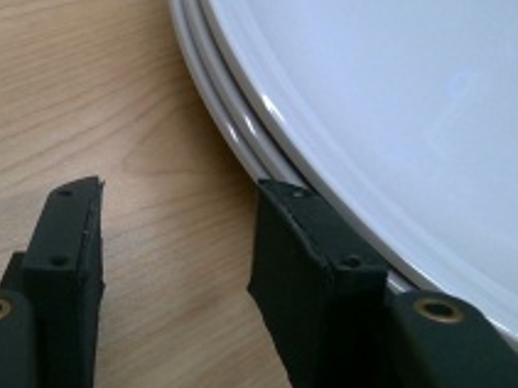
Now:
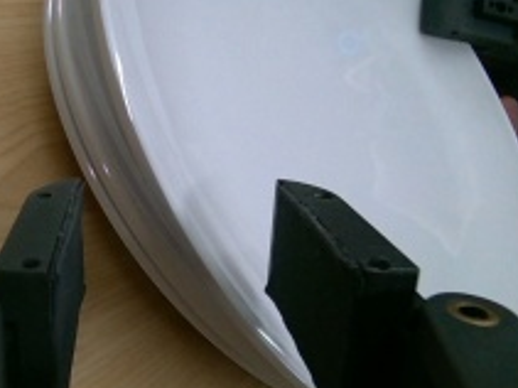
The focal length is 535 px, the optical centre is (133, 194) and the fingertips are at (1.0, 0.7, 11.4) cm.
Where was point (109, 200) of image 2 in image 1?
[250, 156]
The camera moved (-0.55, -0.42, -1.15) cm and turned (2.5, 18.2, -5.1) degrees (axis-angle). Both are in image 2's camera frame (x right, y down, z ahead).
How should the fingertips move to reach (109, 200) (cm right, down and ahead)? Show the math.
In image 1: (250, 156)
Lens distortion: small
With the camera's turn undone = (250, 156) rotated by (-2.5, -18.2, 5.1) degrees = (80, 183)
Disparity in x = 80 − 109 = -29 px
Pixels from centre = 80 − 133 = -53 px
Depth = (focal length × move right − pixels from centre × move ahead) ÷ disparity = (535 × (-0.55) − (-53) × (-1.15)) ÷ (-29) = (-294.25 − 60.95) ÷ (-29) = -355.2 ÷ (-29) = 12.2 cm
Right of the camera = (x − centre x) × depth ÷ focal length = (109 − 133) × 12.2 ÷ 535 = -0.5 cm
Down from the camera = (y − centre y) × depth ÷ focal length = (200 − 194) × 12.2 ÷ 535 = 0.1 cm
From the fingertips = (right, down, depth) − fingertips = (-0.5, 0.1, 12.2) − (1.0, 0.7, 11.4) = (-1.5, -0.6, 0.8) cm
Between the fingers? maybe
